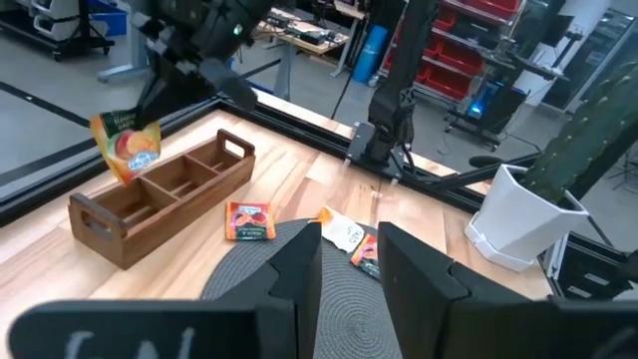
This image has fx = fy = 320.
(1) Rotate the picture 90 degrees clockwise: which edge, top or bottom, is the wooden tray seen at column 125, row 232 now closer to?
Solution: Top.
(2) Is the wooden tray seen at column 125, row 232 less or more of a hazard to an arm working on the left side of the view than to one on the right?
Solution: More.
